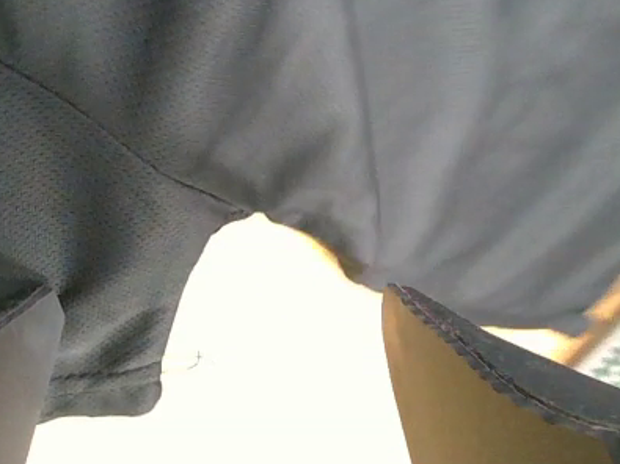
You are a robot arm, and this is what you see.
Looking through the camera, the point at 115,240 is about 150mm away.
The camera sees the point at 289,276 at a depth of 205mm.
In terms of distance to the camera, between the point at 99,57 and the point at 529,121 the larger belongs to the point at 529,121.
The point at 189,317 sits 187mm from the camera.
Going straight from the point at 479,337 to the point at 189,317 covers 101mm.
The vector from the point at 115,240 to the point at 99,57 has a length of 49mm.
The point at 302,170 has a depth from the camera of 176mm.
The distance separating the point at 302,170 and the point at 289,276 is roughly 44mm.
